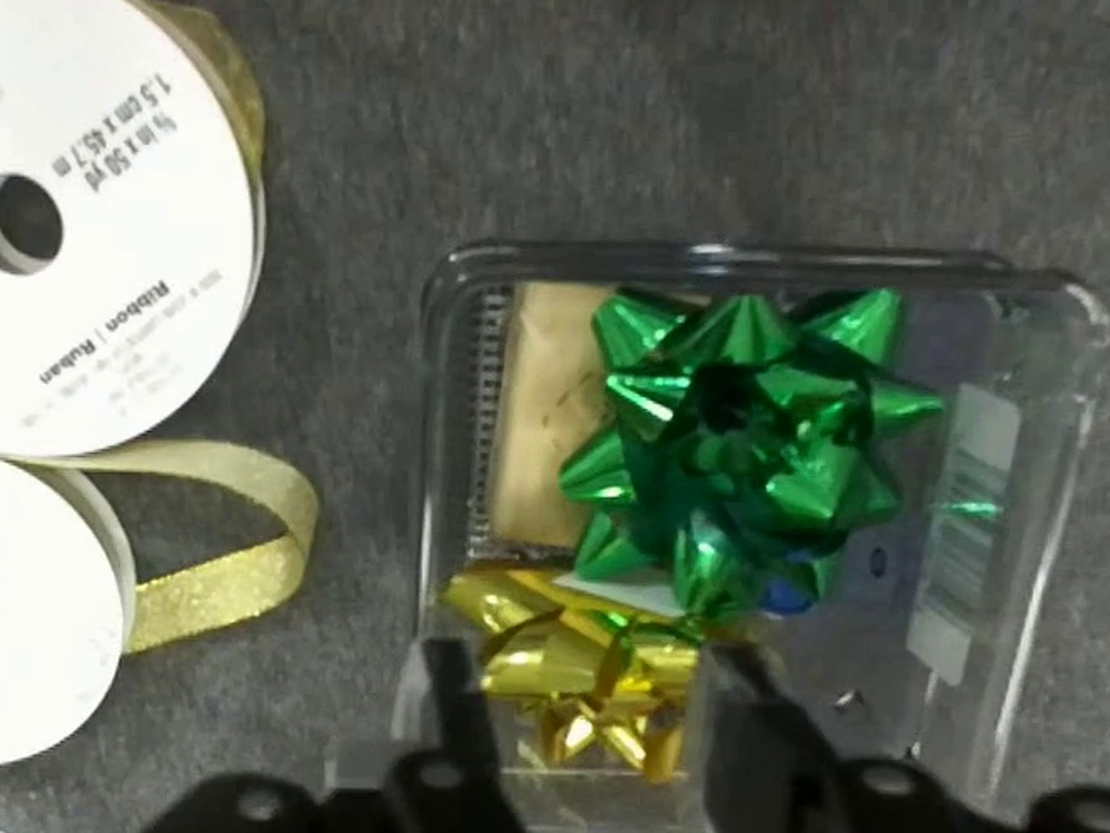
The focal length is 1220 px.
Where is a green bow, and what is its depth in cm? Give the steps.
Pixel: (725, 474)
Endpoints: (751, 296), (751, 608)
Apparent size = 608 − 296 = 312 px
Actual size ≈ 5.6 cm
Distance = focal length × actual size ÷ apparent size = 1220 × 5.6 ÷ 312 = 21.9 cm
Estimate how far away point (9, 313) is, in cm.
26.4
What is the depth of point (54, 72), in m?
0.242
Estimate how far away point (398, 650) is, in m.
0.315
